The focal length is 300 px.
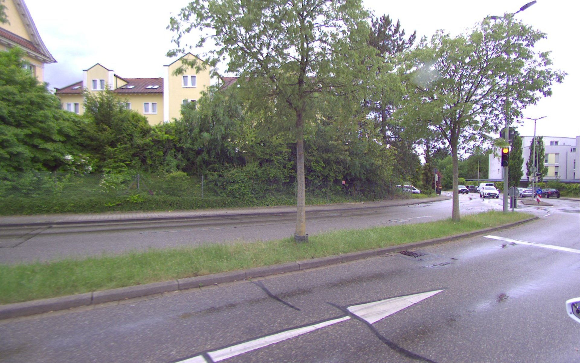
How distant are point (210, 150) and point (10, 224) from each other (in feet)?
28.3

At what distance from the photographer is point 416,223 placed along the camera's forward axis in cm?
881

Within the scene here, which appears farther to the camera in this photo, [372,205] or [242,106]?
[372,205]

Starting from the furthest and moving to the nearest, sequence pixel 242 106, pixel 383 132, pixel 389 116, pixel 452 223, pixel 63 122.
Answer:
pixel 383 132 → pixel 63 122 → pixel 389 116 → pixel 452 223 → pixel 242 106

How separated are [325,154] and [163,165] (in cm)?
1019

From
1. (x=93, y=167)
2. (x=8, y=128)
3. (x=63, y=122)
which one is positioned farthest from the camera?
(x=93, y=167)

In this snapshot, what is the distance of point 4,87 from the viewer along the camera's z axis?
11956 mm

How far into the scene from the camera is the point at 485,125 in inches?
382

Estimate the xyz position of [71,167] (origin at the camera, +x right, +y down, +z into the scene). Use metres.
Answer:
(-10.64, -0.76, 14.31)

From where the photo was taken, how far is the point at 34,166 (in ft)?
44.2

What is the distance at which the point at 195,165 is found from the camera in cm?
1729

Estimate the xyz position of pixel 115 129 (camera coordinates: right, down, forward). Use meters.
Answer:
(-8.93, -2.64, 15.00)

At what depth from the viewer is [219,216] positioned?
13.5m

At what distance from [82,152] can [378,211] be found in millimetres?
15106

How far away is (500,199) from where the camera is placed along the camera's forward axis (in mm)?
13444

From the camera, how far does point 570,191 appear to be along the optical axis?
46.2 meters

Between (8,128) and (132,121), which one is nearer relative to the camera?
(8,128)

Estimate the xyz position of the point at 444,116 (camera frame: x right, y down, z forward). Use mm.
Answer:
(4916, -2091, 9595)

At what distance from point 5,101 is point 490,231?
18.5 meters

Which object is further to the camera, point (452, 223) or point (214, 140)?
point (214, 140)

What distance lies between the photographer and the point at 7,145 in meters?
11.8

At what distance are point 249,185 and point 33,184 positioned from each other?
9.61m

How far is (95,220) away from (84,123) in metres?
6.42
